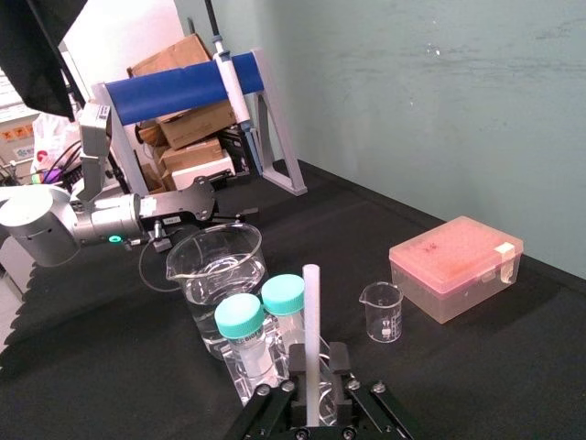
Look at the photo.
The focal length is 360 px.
1. What's the range from the camera to pixel (199, 422)? No need to be exact. Answer in a sentence.
Pixel (199, 422) sits about 32 cm away.
2. How far does pixel (533, 214) lie from the point of view of this shot? No need to be exact. Answer in a sentence.
The camera is 71 cm from pixel (533, 214).
3. how far is it pixel (55, 405) to pixel (173, 18)
No need to be exact. Answer in a sentence.
They're about 261 cm apart.
4. checking depth order, pixel (173, 18) or pixel (416, 50) nearer the camera? Answer in a sentence.
The closer one is pixel (416, 50).
5. Tell me the distance from the viewpoint to pixel (203, 376). No need to be exact. Tell me briefly.
About 37 cm.
6. How far is pixel (307, 56) from pixel (416, 50)? No need to be exact. Tell me briefly.
approx 50 cm
7. distance from camera to pixel (307, 56)? No need to be exact. Tell me briefly.
Somewhere near 122 cm.
8. what is distance of pixel (55, 405) to the camera
No need to be exact. Answer in a sentence.
It's about 37 cm away.
